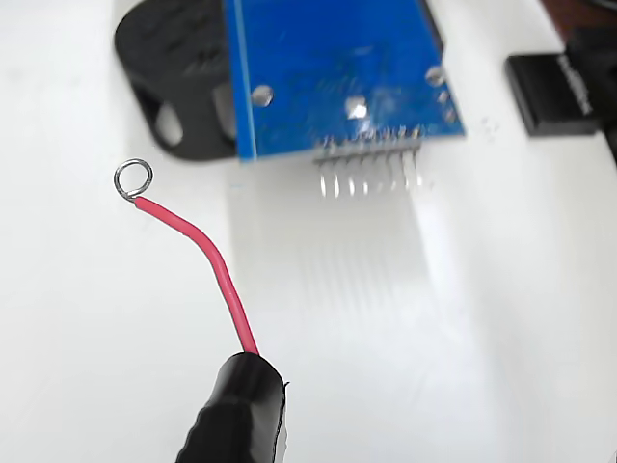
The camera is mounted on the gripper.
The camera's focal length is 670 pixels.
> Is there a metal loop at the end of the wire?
Yes, there is.
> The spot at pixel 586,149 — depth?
33.9 cm
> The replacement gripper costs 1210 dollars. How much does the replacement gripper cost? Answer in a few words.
1210 dollars
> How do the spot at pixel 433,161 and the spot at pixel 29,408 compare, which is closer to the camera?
The spot at pixel 29,408
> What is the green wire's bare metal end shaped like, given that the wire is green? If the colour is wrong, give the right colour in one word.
Red
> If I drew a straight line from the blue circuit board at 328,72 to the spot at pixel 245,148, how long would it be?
4.8 cm
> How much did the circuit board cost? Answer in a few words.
Can't tell from the photo.
